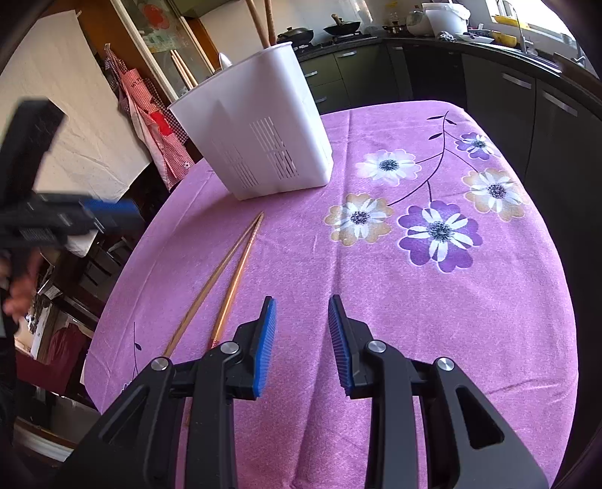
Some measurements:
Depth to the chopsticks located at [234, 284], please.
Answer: approx. 20.8 cm
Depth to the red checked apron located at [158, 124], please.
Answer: approx. 95.1 cm
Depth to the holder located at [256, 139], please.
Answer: approx. 21.5 cm
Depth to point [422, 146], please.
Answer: approx. 23.6 cm
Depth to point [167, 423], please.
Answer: approx. 4.7 cm
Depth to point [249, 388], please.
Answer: approx. 6.6 cm
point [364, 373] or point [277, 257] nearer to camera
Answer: point [364, 373]
